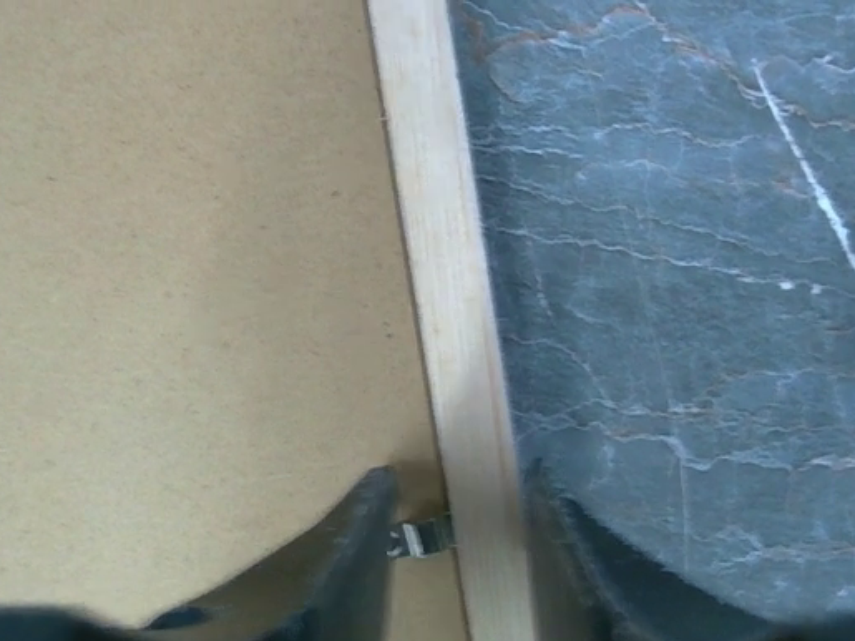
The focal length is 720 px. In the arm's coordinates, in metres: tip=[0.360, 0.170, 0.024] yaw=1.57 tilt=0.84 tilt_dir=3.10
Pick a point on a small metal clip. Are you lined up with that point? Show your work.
Small metal clip: pixel (424, 538)
Going straight down, the gripper lands at: (458, 481)
Gap right in the image ≈ -0.007 m
Gap up in the image ≈ -0.013 m
Image right, in the arm's axes = (cos(yaw), sin(yaw)) = (cos(1.57), sin(1.57)) = (0.001, 1.000)
Image up, in the arm's axes = (-sin(yaw), cos(yaw)) = (-1.000, 0.001)
Move = gap right × image right + gap up × image up = -0.007 × (0.001, 1.000) + (-0.013) × (-1.000, 0.001) = (0.013, -0.007) m
New position = tip + move = (0.360, 0.170) + (0.013, -0.007) = (0.373, 0.163) m
Length of the move = √(0.013² + (-0.007)²) = 0.015 m
Lined up (within 0.02 m)? 0.015 < 0.02, so yes
